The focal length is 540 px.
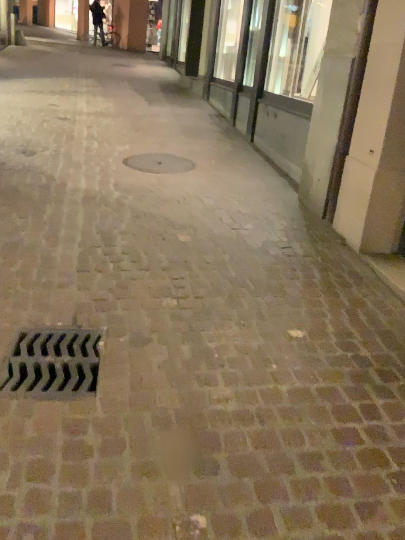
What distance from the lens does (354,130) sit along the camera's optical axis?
359 centimetres

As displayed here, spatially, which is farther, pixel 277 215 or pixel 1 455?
pixel 277 215

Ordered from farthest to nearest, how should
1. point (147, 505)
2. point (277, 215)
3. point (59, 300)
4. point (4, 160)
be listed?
point (4, 160)
point (277, 215)
point (59, 300)
point (147, 505)

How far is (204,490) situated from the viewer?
1.65m

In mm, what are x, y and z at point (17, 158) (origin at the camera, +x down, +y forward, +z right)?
(-1004, 4745, -1665)

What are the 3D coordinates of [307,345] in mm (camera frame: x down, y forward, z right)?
(340, 2428, 469)

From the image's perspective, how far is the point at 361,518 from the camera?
5.27 feet

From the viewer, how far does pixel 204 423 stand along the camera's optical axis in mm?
1921

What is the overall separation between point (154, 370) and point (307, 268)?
4.44 feet

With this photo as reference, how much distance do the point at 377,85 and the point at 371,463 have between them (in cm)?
241

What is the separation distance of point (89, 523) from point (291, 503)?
596 millimetres

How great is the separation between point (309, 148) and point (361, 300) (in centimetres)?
178

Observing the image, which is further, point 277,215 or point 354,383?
point 277,215

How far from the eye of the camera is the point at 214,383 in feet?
7.01

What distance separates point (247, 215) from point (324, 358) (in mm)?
1788

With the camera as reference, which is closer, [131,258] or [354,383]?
[354,383]

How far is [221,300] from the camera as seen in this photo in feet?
9.08

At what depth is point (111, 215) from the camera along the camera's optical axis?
3717 mm

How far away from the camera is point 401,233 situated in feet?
11.3

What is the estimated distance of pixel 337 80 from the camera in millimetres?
3852

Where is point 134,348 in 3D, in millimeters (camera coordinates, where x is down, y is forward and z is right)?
(340, 2337, -296)

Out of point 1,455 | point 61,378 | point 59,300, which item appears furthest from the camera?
point 59,300

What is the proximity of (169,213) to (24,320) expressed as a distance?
164 cm
